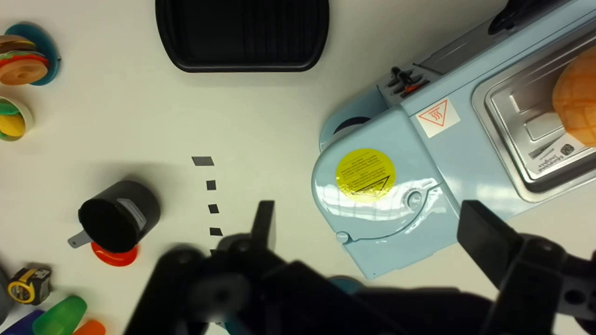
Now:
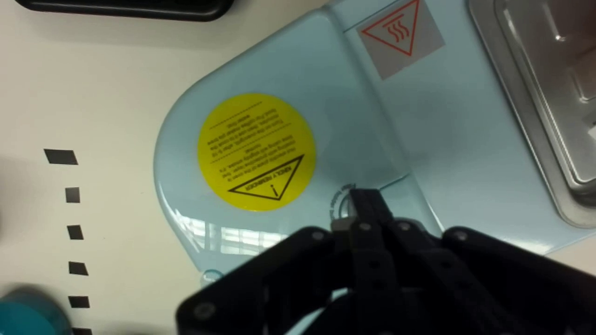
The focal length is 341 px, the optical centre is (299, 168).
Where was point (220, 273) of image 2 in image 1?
[347, 233]
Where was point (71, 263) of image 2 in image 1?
[211, 228]
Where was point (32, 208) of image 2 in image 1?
[184, 195]
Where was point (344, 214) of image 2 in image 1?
[411, 201]
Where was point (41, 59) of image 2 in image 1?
[188, 99]
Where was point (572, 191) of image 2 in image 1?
[526, 185]
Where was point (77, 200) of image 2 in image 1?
[214, 188]
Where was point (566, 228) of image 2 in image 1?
[524, 203]
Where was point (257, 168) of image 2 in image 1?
[366, 182]
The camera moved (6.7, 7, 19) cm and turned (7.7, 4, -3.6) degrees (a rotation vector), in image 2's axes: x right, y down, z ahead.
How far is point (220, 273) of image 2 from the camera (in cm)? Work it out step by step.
Same point in image 1: (347, 233)
Lens distortion: small
Without the rotation = (347, 233) rotated by (-7.7, -4, 3.6) degrees = (318, 284)
Shift in x = 318 - 220 = 98 px
Pixels from centre = 318 - 299 = 19 px
Depth = (focal length * move right - pixels from centre * move ahead) / shift = (341 * 6.7 - 19 * 19) / 98 = (2284.7 - 361) / 98 = 1923.7 / 98 = 19.6 cm
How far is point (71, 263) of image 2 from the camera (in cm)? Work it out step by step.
Same point in image 1: (211, 228)
Lens distortion: small
Without the rotation = (211, 228) rotated by (-7.7, -4, 3.6) degrees = (176, 272)
Shift in x = 176 - 71 = 105 px
Pixels from centre = 176 - 299 = -123 px
Depth = (focal length * move right - pixels from centre * move ahead) / shift = (341 * 6.7 - (-123) * 19) / 105 = (2284.7 - (-2337)) / 105 = 4621.7 / 105 = 44.0 cm
